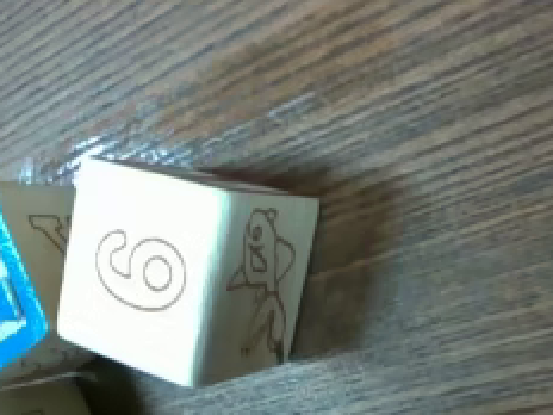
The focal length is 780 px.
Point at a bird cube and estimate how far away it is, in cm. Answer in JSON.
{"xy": [189, 242], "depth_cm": 11.3}
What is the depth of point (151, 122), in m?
0.15
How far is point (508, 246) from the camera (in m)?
0.12
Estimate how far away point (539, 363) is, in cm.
11.9
